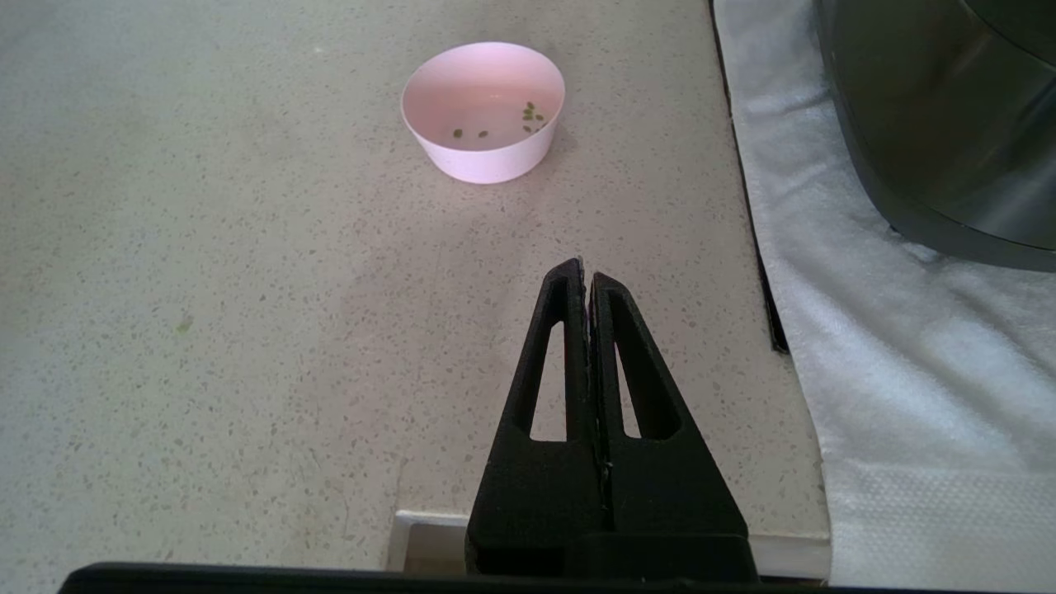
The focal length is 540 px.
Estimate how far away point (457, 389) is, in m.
0.333
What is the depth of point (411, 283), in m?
0.374
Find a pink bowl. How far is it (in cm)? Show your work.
Location: (483, 112)
Edge pixels: (402, 91), (555, 129)
Apparent size = √((555 − 402)² + (129 − 91)²) = 158 px
Actual size ≈ 12.2 cm
Depth = focal length × actual size ÷ apparent size = 540 × 12.2 ÷ 158 = 41.7 cm
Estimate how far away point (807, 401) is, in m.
0.318
